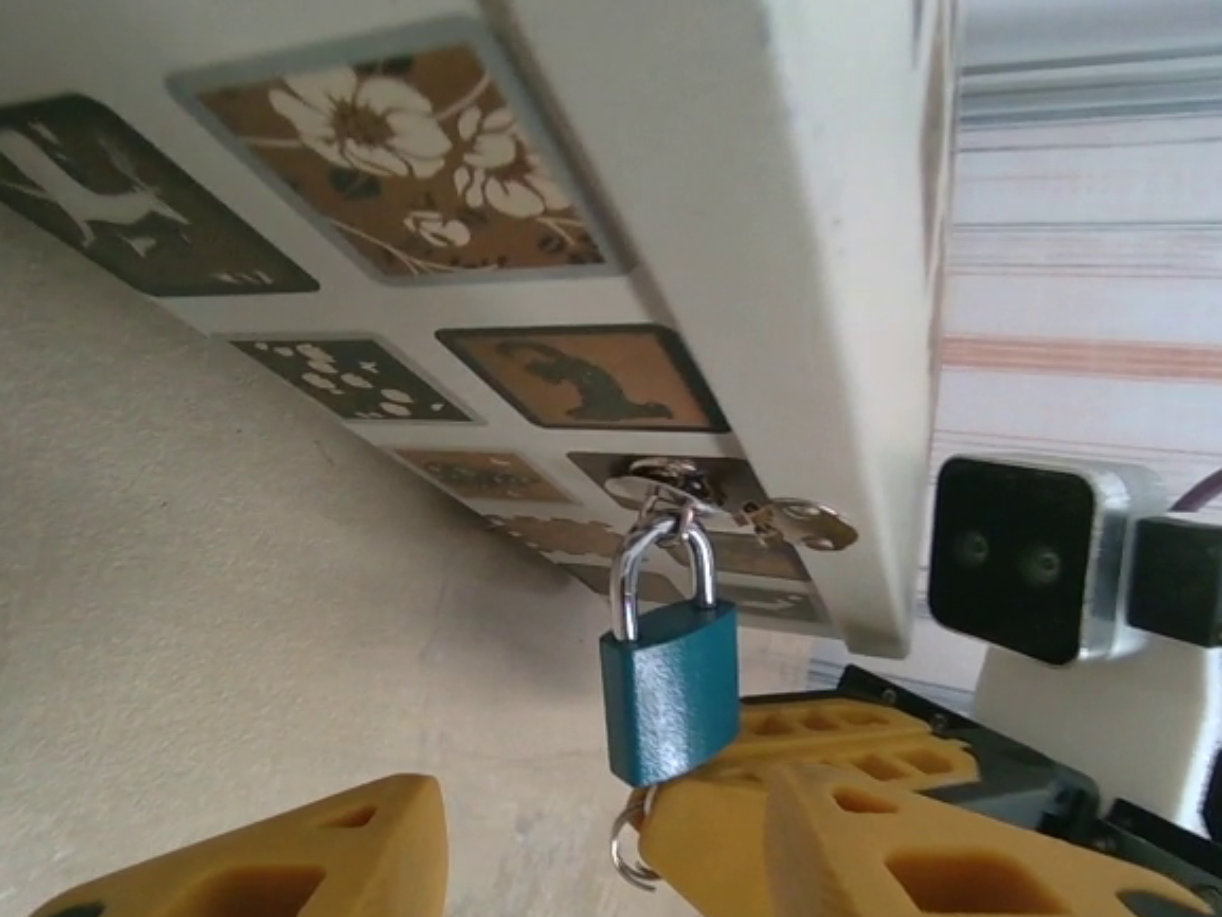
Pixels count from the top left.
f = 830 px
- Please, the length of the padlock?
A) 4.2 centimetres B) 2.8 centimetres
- A
